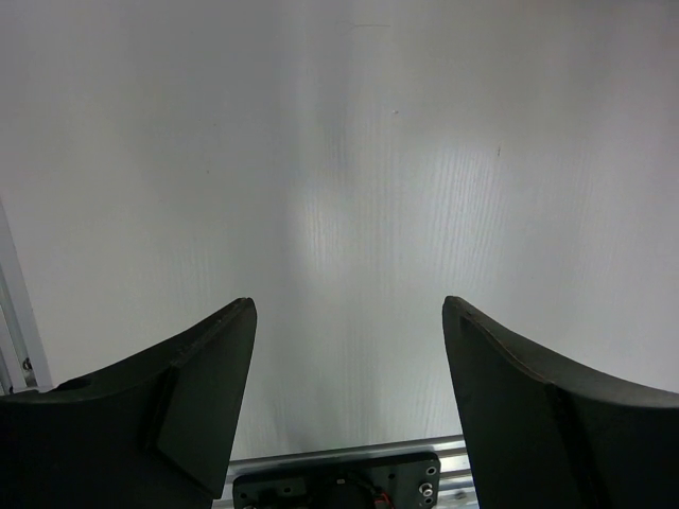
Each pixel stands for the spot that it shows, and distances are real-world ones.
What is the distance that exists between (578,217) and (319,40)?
250 millimetres

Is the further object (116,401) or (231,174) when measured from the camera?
(231,174)

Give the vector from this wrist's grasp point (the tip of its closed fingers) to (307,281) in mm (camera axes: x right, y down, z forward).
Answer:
(-31, 2, 177)

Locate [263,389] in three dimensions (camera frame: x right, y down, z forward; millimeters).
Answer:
(-70, 115, 355)

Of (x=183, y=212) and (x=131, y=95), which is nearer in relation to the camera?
(x=131, y=95)

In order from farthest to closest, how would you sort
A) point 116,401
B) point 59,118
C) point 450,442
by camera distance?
point 450,442 → point 59,118 → point 116,401

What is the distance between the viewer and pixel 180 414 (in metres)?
0.085

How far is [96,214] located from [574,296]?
39.5 cm

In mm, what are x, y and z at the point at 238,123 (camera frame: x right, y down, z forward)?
(-72, -89, 279)

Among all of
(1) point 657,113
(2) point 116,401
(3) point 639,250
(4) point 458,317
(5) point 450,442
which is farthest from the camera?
(5) point 450,442

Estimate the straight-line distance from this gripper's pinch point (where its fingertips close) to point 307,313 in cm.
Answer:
19.1

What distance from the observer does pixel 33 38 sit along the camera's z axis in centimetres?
24.5

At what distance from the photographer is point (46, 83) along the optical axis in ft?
0.833

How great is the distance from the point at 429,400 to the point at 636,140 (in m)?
0.281

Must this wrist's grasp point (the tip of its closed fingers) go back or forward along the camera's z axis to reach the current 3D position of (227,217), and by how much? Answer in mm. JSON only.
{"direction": "forward", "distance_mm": 150}

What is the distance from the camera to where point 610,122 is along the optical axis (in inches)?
12.57

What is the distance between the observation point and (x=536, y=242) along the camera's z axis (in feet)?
1.134

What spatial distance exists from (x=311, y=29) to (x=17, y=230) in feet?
0.791

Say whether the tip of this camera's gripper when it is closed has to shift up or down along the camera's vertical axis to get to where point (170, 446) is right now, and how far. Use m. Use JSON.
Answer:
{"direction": "down", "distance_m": 0.018}

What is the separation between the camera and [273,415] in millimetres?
366

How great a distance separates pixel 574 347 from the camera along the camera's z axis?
392mm

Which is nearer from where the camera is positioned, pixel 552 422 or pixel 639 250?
pixel 552 422

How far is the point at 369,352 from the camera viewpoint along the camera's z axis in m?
0.358

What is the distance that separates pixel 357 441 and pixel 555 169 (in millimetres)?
297

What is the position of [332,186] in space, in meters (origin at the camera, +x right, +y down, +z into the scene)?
(-0.009, -0.050, 0.303)

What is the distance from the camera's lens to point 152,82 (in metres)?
0.262

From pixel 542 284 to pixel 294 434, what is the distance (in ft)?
0.850
